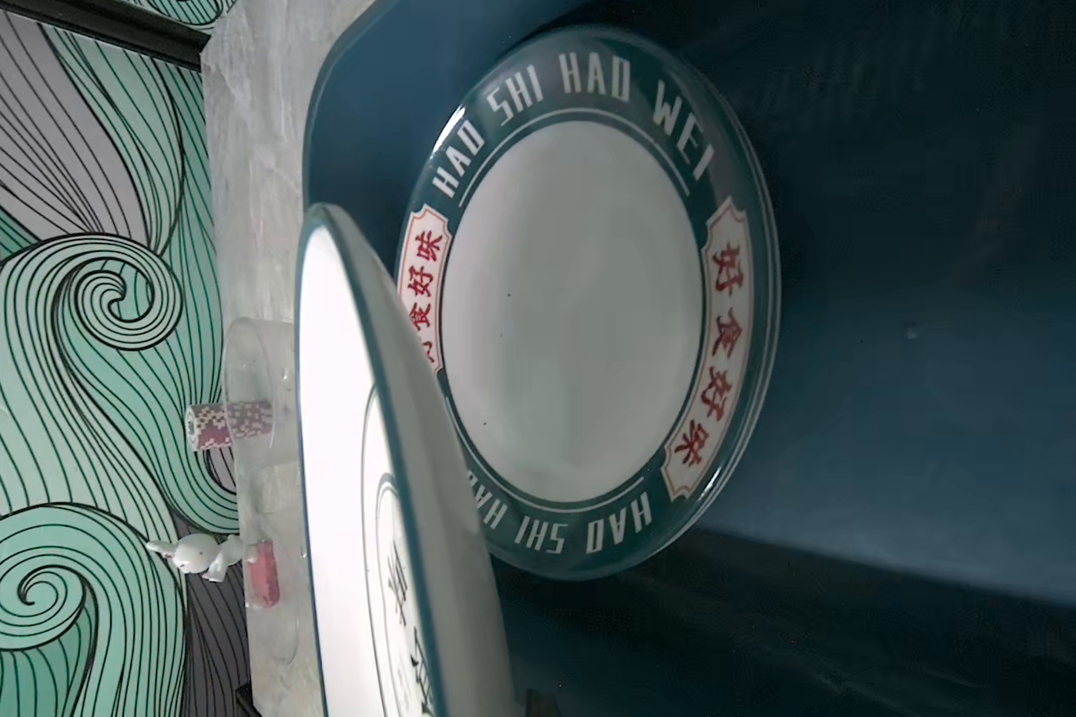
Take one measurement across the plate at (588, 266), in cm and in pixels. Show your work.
Physical size ≈ 18.2 cm
Opposite edges: (513, 53), (685, 528)
Apparent size = √((685 − 513)² + (528 − 53)²) = 505 px
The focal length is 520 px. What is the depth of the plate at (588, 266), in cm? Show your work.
Distance from the camera = focal length × physical size ÷ apparent size = 520 × 18.2 ÷ 505 = 18.7 cm
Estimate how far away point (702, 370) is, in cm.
16.7
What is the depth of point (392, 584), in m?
0.183
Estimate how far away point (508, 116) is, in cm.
21.7
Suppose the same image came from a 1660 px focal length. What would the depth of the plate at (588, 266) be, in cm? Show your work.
Distance from the camera = focal length × physical size ÷ apparent size = 1660 × 18.2 ÷ 505 = 59.8 cm
